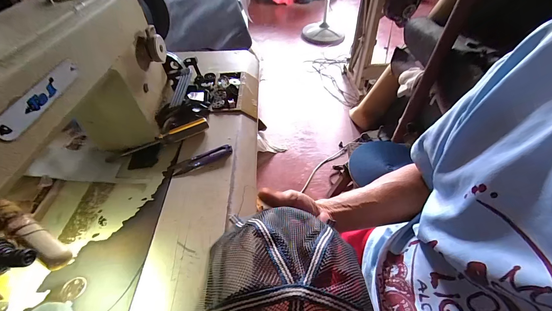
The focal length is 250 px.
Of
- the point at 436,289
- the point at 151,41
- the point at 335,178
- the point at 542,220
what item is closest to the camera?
the point at 542,220

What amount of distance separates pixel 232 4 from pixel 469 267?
1.425m

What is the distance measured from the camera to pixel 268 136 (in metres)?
1.535

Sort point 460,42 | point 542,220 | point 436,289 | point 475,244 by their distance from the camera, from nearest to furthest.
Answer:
point 542,220 → point 475,244 → point 436,289 → point 460,42

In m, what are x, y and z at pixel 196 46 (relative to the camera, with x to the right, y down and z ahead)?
(-0.372, -0.507, 1.177)

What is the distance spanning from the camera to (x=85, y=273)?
11.64 inches

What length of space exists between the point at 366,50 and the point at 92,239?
1774mm

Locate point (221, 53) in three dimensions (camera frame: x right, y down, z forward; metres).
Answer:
(-0.141, -0.264, 0.655)

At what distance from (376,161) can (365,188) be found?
15.99 inches

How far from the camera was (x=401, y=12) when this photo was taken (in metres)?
1.491

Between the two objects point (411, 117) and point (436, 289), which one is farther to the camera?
point (411, 117)

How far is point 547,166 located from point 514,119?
6.0 cm

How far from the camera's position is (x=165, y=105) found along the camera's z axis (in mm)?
453

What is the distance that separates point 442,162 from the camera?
30.8cm

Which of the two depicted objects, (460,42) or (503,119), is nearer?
(503,119)

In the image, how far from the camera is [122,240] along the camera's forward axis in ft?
1.055

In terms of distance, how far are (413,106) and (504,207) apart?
73.6 centimetres

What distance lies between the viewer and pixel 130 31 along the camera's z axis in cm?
36.8

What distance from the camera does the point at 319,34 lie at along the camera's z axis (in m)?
2.462

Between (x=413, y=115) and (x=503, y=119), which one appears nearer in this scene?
(x=503, y=119)

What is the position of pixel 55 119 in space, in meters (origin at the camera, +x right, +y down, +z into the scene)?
(-0.207, -0.034, 0.237)

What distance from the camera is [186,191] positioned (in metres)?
0.375

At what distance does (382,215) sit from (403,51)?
89.4 cm
